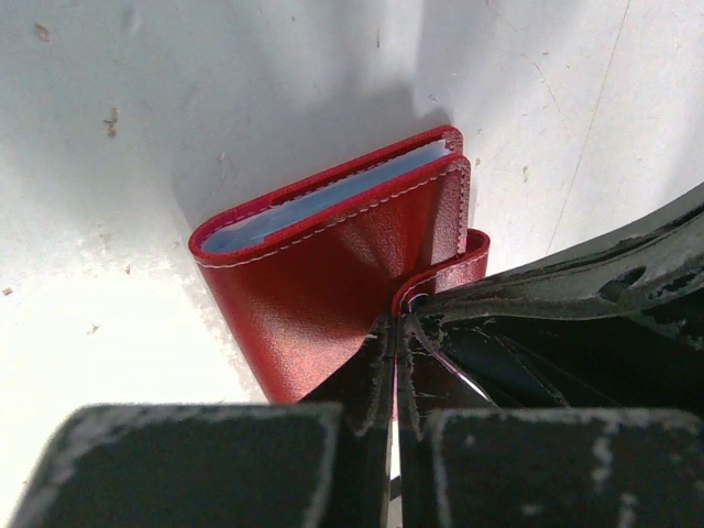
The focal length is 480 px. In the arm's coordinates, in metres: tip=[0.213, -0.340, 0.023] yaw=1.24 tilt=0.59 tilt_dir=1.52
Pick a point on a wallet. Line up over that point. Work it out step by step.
Wallet: pixel (321, 255)
Spot straight below the gripper: (368, 292)
Gap right in the image ≈ -0.020 m
Gap up in the image ≈ 0.036 m
Image right, in the arm's axes = (cos(yaw), sin(yaw)) = (cos(1.24), sin(1.24)) = (0.325, 0.946)
Image up, in the arm's axes = (-sin(yaw), cos(yaw)) = (-0.946, 0.325)
Move = gap right · image right + gap up · image up = -0.020 · (0.325, 0.946) + 0.036 · (-0.946, 0.325) = (-0.041, -0.007) m
Target = tip + move = (0.213, -0.340) + (-0.041, -0.007) = (0.172, -0.347) m
Distance to move = √((-0.041)² + (-0.007)²) = 0.042 m
Lined up already (within 0.02 m)? 0.042 ≥ 0.02, so no
